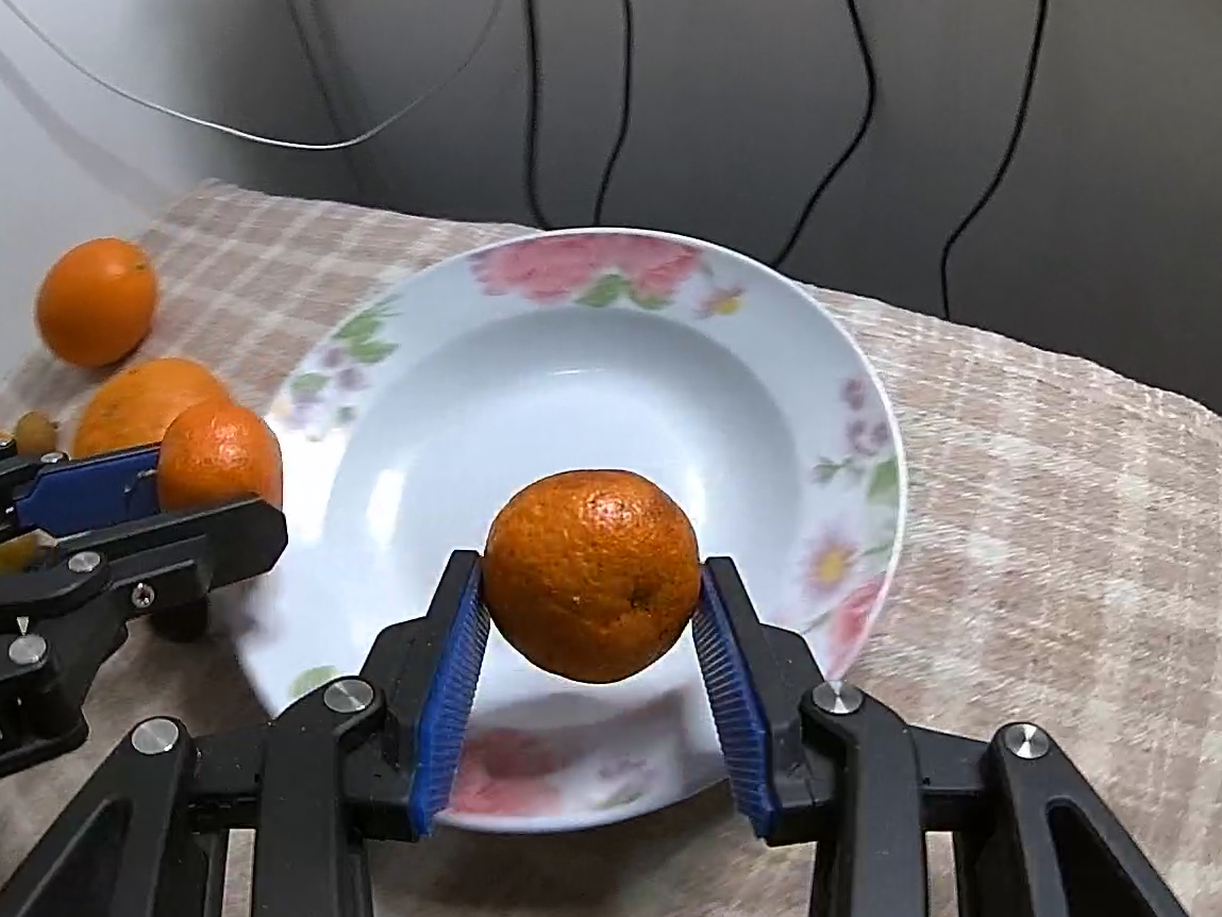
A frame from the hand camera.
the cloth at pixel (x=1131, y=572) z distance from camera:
137 mm
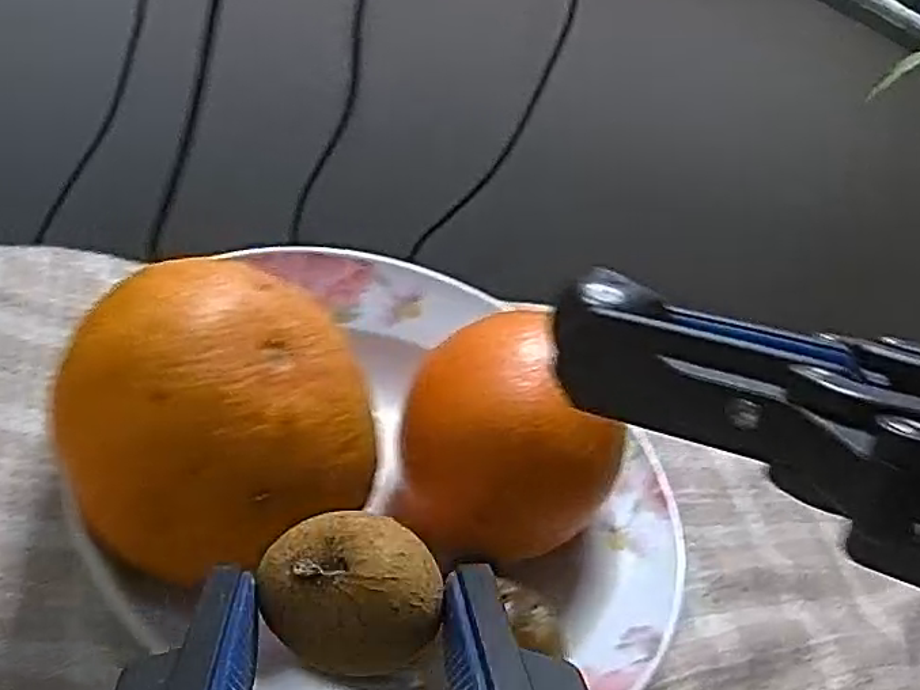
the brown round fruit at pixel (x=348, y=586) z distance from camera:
114 mm
